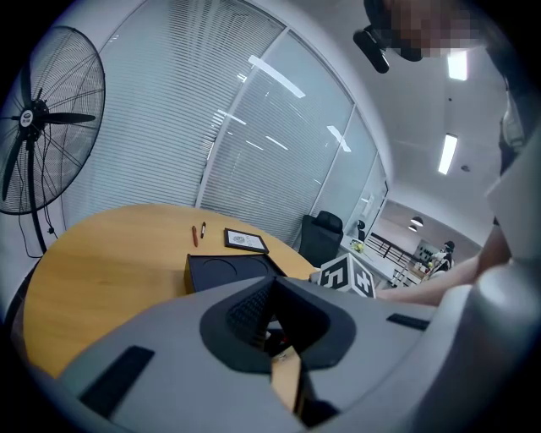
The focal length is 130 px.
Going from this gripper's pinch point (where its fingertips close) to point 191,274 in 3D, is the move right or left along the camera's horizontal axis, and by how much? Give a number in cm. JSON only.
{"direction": "left", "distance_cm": 16.9}

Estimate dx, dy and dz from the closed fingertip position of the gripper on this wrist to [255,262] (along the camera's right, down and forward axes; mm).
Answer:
(-57, 87, 256)

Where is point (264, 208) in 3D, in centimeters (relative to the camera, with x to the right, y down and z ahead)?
(-6.6, -6.0, 106.5)

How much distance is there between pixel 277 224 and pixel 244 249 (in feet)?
2.319

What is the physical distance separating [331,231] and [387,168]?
2.355 meters

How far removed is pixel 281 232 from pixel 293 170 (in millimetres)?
622

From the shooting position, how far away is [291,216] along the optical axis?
4.141 feet

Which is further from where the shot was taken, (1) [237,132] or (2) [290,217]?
(2) [290,217]

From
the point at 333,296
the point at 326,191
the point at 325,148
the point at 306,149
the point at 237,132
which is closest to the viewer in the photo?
the point at 333,296

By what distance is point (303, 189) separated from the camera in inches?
47.19

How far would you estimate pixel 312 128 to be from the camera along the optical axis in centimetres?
95.7

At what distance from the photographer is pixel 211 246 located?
455 mm

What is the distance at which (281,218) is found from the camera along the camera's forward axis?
120.4 centimetres

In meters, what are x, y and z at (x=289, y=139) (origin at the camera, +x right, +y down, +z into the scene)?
(0.138, -0.596, 0.913)

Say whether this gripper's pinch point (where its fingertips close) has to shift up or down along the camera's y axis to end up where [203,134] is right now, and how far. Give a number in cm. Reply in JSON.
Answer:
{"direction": "up", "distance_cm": 54.0}

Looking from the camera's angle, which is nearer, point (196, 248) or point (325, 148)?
point (196, 248)

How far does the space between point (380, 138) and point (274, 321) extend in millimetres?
2777

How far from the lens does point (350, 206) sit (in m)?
1.819

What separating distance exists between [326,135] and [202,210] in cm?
125.5

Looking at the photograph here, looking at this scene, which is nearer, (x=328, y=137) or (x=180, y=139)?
(x=180, y=139)

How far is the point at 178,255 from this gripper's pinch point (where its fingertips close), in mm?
379

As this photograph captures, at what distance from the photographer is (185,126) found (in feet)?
1.839

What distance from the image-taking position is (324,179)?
128.1 cm

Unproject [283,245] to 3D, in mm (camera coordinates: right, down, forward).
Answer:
(69, 178, 740)

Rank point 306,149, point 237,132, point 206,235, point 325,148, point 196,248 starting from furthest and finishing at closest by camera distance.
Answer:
point 325,148 > point 306,149 > point 237,132 > point 206,235 > point 196,248

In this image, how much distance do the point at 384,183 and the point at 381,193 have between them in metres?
0.258

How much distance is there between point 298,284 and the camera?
0.091 m
